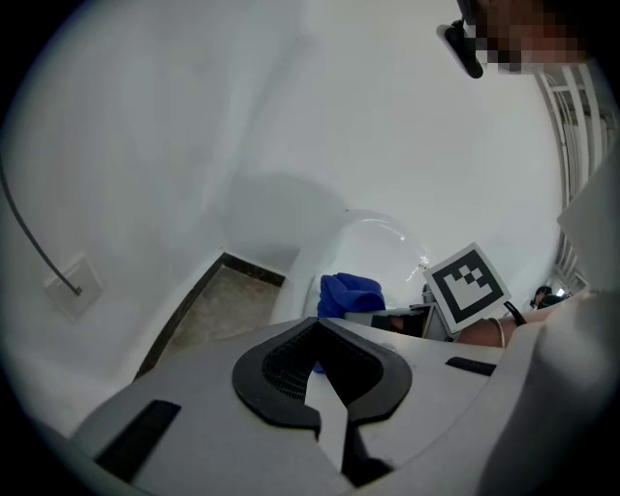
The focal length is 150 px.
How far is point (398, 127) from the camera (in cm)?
40.9
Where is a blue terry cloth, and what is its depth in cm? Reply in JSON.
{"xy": [345, 294], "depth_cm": 18.4}
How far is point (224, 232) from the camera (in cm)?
65.1
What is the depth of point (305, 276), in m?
0.253
